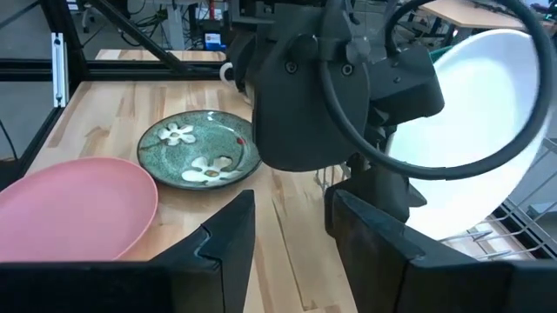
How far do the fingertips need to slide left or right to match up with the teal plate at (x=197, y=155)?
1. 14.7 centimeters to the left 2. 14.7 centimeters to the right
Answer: 1.
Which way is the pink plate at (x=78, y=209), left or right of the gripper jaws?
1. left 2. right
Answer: 1.
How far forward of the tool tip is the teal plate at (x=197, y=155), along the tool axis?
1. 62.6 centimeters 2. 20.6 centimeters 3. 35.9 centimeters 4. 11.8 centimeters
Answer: 3.
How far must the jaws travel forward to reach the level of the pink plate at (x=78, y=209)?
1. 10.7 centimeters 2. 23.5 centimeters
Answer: 2.
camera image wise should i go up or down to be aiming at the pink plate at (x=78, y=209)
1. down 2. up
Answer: 1.
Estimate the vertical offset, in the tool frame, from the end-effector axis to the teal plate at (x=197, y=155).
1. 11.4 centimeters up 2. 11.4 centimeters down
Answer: 2.
